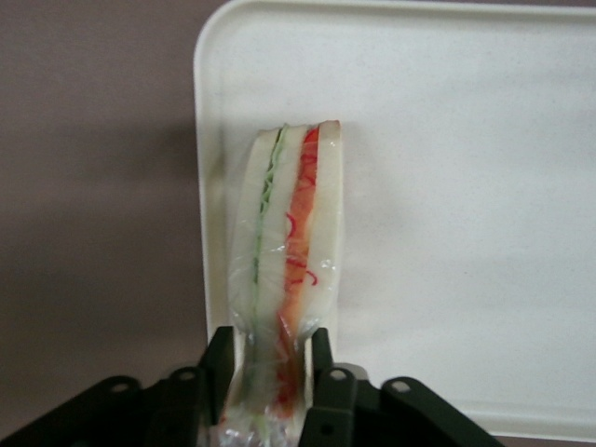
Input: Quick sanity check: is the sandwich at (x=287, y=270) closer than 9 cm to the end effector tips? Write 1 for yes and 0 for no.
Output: 1
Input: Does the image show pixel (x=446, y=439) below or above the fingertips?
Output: below
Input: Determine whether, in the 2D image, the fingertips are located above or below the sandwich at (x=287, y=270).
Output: below
